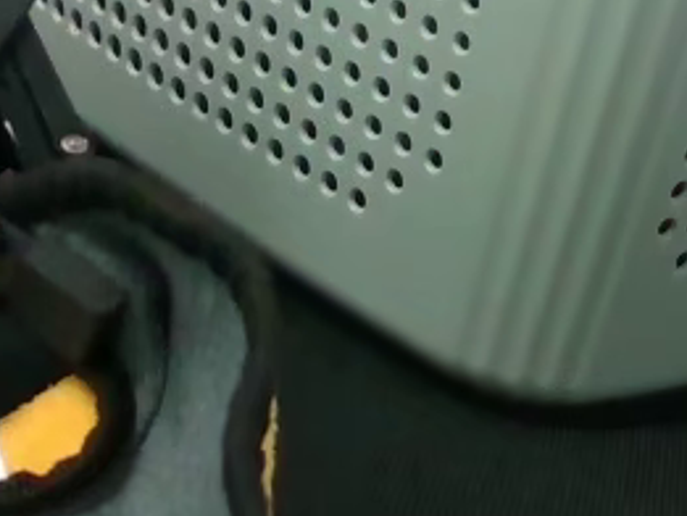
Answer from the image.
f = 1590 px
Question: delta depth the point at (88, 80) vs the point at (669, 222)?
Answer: 98 mm.

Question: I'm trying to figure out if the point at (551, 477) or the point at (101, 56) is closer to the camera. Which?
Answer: The point at (551, 477).

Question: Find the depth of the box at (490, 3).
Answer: 362 mm.

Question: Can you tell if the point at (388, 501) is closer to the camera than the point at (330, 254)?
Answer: Yes.

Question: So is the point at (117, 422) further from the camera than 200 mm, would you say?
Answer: Yes.

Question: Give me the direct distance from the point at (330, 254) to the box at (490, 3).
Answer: 86 mm.

